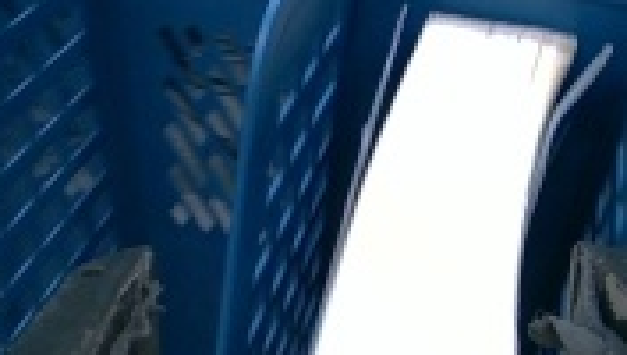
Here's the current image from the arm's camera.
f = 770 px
Point (x=603, y=140) is how far from the camera? Use m. Reply in plain English.
It's about 0.227 m away.
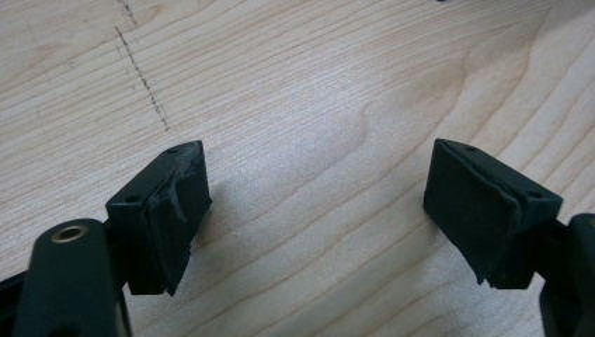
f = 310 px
Point (x=525, y=275) is how far from the camera? Use m. Reply in plain English.
It's about 0.067 m away.
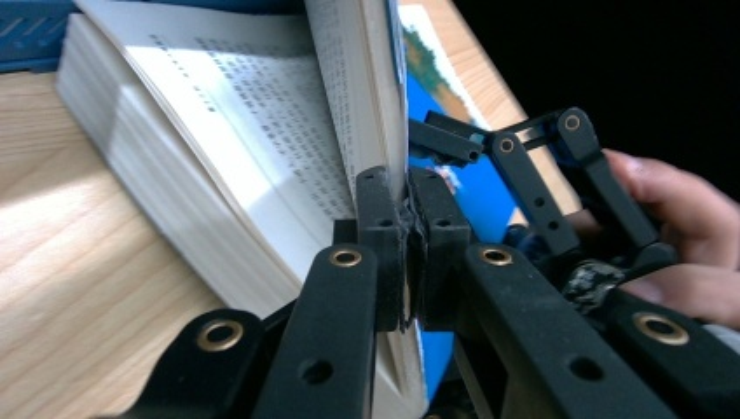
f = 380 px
Point (x=184, y=245) is how far from the camera? Use m. Reply in plain English.
It's about 0.142 m away.
